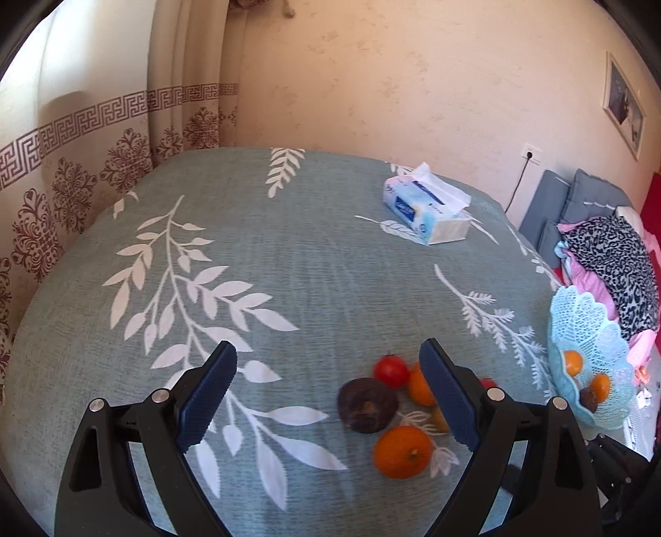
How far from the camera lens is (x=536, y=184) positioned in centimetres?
108.9

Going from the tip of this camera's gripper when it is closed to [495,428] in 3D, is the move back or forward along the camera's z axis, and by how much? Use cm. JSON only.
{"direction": "back", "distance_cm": 8.0}

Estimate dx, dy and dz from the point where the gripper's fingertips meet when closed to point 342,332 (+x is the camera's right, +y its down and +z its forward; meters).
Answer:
(0.013, 0.017, 0.087)

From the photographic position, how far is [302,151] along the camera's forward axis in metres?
0.46

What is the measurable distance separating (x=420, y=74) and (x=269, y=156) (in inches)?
34.24

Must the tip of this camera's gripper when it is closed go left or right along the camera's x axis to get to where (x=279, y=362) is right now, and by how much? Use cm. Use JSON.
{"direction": "left", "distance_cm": 3.8}

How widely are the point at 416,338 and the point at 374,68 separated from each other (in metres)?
1.05

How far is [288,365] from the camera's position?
0.19 meters

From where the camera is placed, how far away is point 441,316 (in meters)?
0.25

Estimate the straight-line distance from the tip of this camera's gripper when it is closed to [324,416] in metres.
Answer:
0.07

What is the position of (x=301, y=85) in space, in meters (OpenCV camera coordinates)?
(-0.105, -0.752, 0.814)

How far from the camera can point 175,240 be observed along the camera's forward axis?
0.26 metres

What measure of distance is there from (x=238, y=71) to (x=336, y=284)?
0.99 meters

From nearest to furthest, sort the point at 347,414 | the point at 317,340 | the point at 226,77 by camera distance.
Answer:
the point at 347,414
the point at 317,340
the point at 226,77

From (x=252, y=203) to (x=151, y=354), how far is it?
24.4cm

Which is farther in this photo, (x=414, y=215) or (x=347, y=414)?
(x=414, y=215)

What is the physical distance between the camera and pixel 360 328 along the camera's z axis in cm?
22.3

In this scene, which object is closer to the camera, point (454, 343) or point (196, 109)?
point (454, 343)

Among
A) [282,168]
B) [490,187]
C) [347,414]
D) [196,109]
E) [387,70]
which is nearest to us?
[347,414]

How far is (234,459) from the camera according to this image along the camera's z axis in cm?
12.6

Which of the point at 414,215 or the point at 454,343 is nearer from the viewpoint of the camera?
the point at 454,343

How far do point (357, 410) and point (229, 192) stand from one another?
34.1 centimetres

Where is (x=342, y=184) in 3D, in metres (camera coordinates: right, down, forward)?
(0.026, -0.150, 0.414)

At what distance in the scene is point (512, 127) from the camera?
2.925ft

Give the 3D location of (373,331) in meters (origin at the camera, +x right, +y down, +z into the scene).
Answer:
(0.041, 0.053, 0.223)

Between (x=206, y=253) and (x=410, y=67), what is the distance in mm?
1087

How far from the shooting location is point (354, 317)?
23.1 centimetres
